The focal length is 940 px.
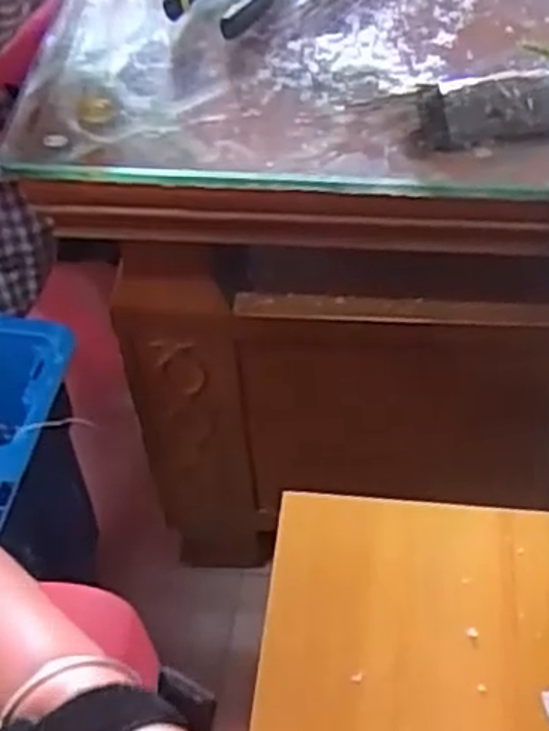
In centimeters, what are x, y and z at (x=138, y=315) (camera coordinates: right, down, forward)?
(-9.4, -3.5, 67.8)

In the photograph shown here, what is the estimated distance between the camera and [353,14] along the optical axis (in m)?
0.651

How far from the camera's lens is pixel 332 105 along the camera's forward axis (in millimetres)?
583

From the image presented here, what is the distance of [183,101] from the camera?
59.2 centimetres

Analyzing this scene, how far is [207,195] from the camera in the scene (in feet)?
1.857

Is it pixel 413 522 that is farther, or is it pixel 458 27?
pixel 458 27

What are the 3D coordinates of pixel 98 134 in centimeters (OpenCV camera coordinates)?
(-10.4, -13.7, 58.0)

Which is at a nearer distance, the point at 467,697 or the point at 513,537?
the point at 467,697

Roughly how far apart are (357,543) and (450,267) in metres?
0.300

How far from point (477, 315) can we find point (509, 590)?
0.293 m

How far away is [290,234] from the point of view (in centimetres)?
58.3

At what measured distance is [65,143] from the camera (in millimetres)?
566

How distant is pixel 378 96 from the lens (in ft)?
1.919

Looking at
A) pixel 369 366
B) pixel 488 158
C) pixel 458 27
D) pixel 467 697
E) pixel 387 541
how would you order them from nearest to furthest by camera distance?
pixel 467 697
pixel 387 541
pixel 488 158
pixel 458 27
pixel 369 366

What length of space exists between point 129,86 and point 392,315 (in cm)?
23.1

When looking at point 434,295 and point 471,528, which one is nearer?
point 471,528

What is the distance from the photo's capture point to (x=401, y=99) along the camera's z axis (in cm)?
57.2

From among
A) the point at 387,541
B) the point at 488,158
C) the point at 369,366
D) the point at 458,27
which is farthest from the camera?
the point at 369,366

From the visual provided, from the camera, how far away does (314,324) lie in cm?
68.1

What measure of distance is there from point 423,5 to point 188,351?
11.72 inches

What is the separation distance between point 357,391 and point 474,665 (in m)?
0.381

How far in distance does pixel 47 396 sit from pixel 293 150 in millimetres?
348

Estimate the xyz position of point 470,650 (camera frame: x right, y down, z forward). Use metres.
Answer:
(0.083, 0.121, 0.391)
